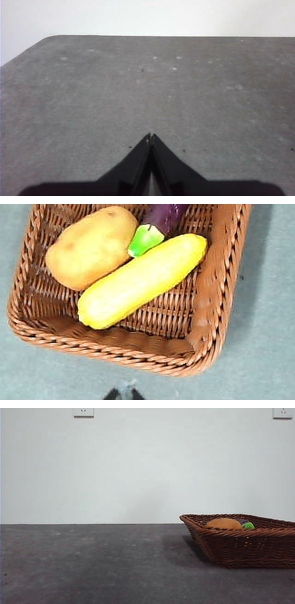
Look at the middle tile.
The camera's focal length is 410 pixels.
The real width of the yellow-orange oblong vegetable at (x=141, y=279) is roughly 3.9 centimetres.
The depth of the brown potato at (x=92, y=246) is 35.1 centimetres.
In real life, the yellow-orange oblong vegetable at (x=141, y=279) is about 13.3 centimetres long.
